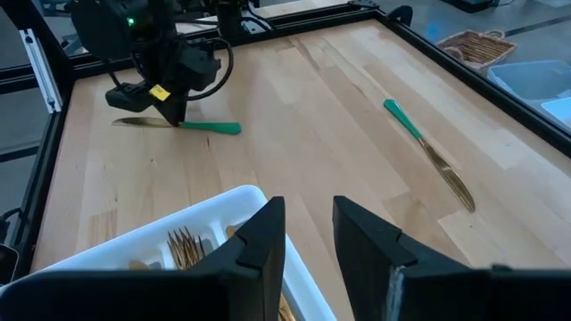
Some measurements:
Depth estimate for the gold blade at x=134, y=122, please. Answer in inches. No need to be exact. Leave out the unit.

20

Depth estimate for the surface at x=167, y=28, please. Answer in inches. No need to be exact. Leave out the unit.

15

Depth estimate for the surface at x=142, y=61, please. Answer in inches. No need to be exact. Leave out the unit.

15

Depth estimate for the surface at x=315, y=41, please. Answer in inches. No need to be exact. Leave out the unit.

27

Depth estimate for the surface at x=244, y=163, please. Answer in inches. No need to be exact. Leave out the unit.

17

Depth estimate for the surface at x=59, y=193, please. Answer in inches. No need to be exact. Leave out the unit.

16

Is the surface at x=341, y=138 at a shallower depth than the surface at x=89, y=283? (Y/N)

N.

